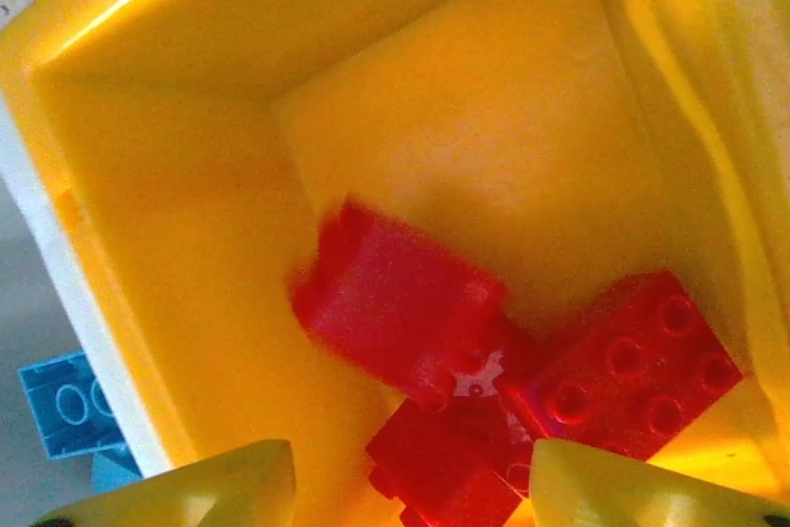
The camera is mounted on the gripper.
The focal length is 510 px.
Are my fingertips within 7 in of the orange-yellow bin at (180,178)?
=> Yep
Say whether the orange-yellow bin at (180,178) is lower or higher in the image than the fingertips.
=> Higher
